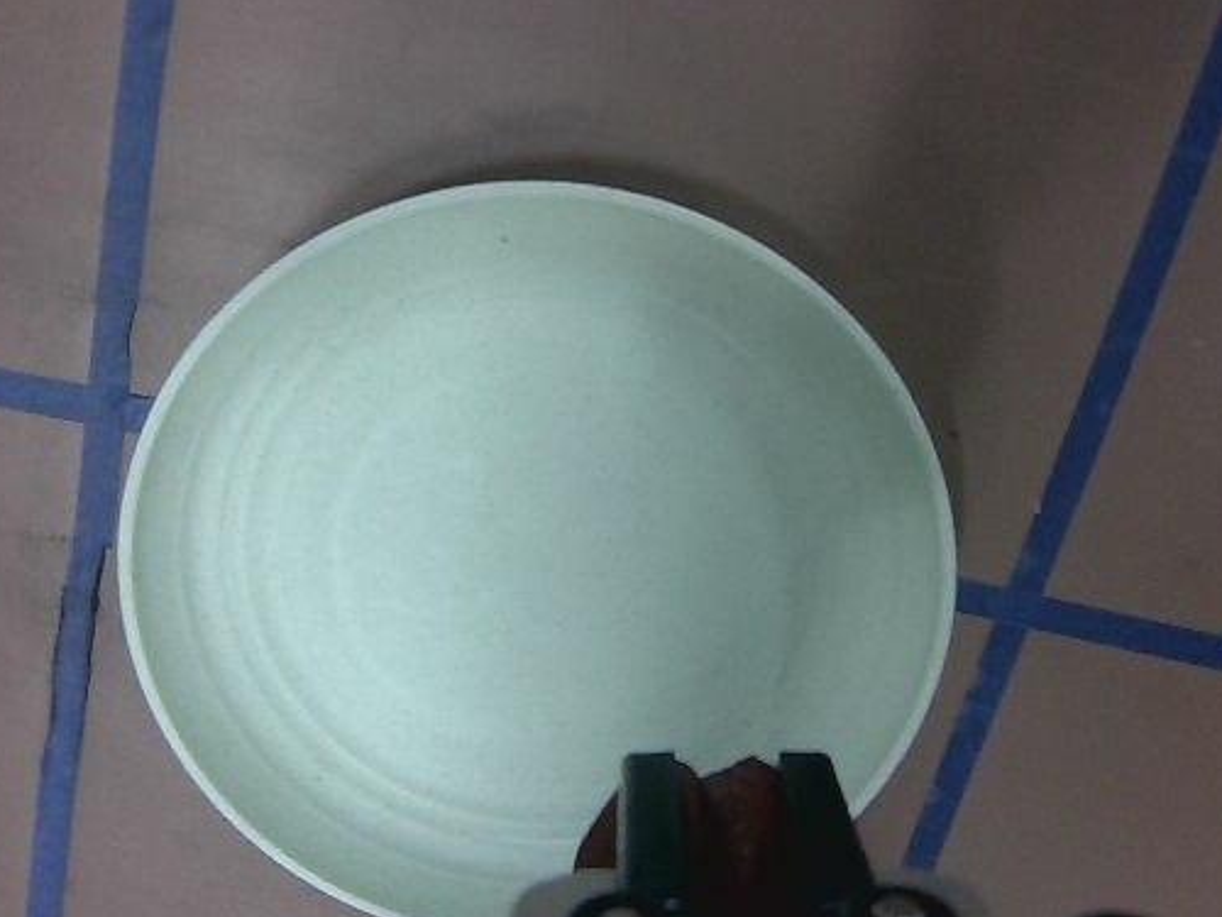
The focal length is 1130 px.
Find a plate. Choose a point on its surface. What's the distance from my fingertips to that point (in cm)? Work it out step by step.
Where the fingertips would meet: pixel (724, 825), depth: about 16.0 cm
Plate: pixel (529, 487), depth: about 28.6 cm
Ahead = object depth - fingertip depth = 28.6 - 16.0 = 12.6 cm
Right of the fingertips: about -4.0 cm
Down from the fingertips: about -4.0 cm
Distance = sqrt(ahead^2 + right^2 + down^2) = sqrt(12.6^2 + (-4.0)^2 + (-4.0)^2) = 13.8 cm
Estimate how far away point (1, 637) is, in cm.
30.1
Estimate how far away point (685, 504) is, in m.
0.288
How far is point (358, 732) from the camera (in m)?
0.303
